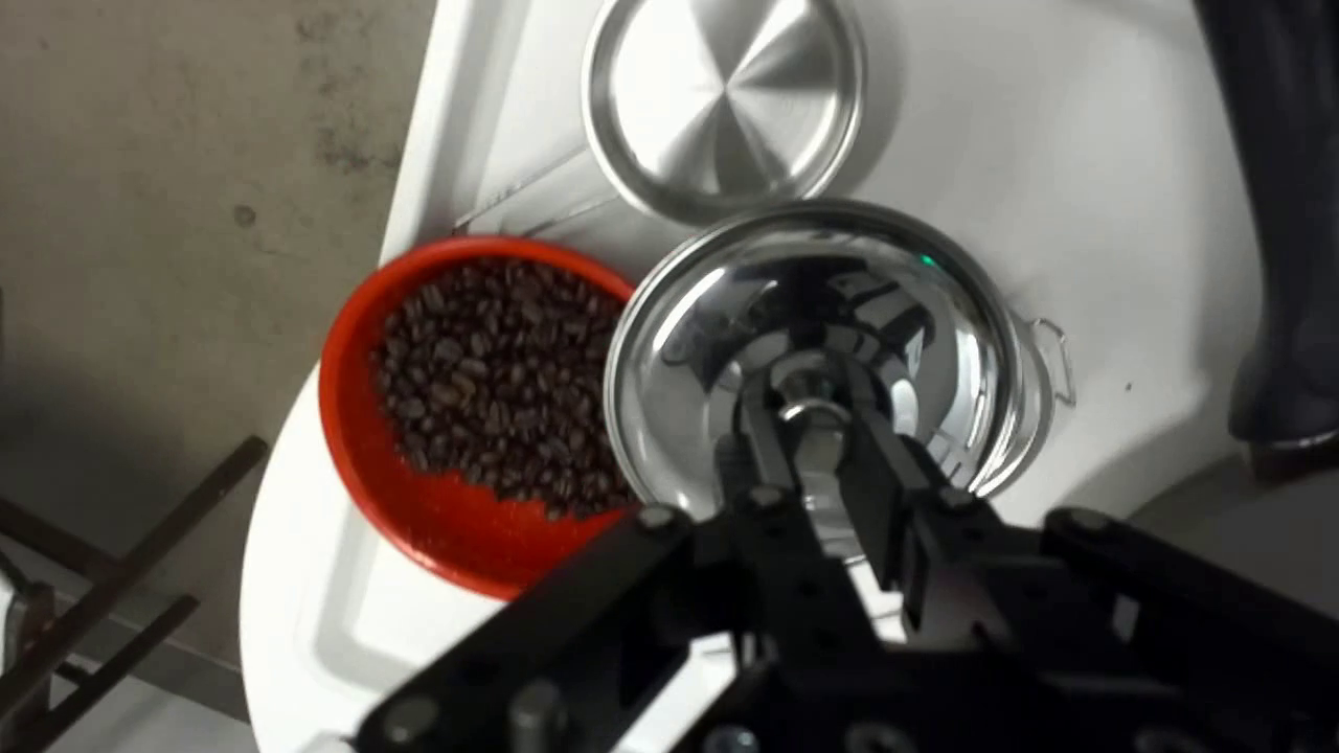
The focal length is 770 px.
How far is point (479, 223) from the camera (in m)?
0.316
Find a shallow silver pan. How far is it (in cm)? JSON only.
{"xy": [727, 99], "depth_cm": 27.0}
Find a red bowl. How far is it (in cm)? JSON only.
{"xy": [455, 528], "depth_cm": 34.8}
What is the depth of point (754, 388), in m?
0.172
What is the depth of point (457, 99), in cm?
28.0
